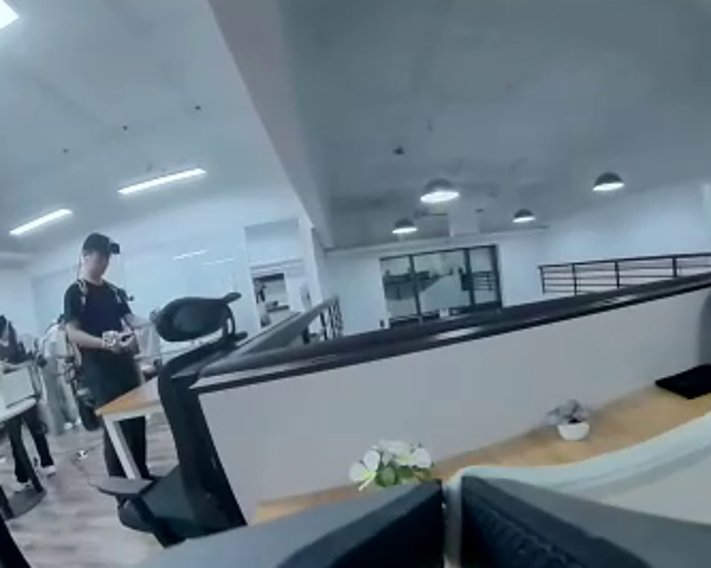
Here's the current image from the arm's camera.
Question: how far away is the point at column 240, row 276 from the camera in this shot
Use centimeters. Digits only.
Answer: 510.7

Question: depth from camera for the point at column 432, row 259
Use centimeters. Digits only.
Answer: 667.4

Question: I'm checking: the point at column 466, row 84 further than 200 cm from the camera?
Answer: yes

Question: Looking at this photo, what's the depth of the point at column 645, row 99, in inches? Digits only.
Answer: 124.1

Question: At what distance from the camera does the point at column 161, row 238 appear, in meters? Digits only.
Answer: 5.026

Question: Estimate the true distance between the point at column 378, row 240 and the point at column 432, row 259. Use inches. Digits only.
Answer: 46.7

